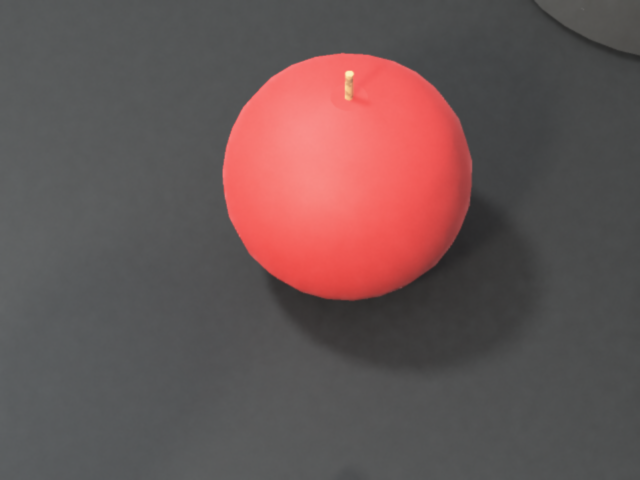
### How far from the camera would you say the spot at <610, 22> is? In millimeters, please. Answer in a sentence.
In this image, the depth of the spot at <610, 22> is roughly 619 mm.

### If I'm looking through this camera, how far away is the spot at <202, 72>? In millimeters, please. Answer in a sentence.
The distance between the lens and the spot at <202, 72> is 625 mm.

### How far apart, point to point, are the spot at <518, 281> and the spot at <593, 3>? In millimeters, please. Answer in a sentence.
The segment joining the spot at <518, 281> and the spot at <593, 3> has a length of 118 mm.

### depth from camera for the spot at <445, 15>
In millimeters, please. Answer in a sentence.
Seen from the camera, the spot at <445, 15> lies at a depth of 644 mm.

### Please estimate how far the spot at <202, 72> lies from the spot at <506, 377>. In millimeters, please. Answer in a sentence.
The spot at <202, 72> and the spot at <506, 377> sit about 170 mm from each other.

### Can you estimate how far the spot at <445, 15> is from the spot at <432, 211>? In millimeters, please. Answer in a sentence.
The spot at <432, 211> and the spot at <445, 15> sit about 149 mm from each other.

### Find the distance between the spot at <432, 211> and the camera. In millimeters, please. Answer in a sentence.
The spot at <432, 211> has a depth from the camera of 516 mm.

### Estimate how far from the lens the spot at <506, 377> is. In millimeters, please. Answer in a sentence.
The camera is separated from the spot at <506, 377> by 540 mm.

